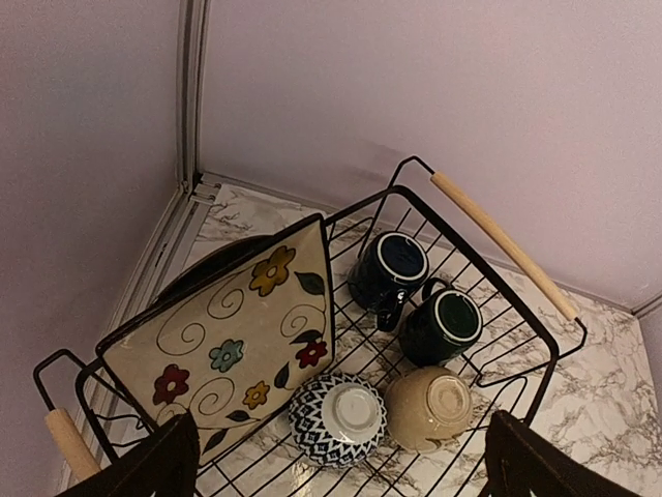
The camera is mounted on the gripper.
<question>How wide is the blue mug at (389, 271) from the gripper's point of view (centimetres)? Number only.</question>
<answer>8.0</answer>
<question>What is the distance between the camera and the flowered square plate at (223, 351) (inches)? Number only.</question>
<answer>11.1</answer>
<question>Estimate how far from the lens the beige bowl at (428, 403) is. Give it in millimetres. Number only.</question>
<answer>355</answer>
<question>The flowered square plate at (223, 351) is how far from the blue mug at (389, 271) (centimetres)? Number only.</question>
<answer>21.4</answer>
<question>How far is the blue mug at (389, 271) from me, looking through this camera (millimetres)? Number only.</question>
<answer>411</answer>
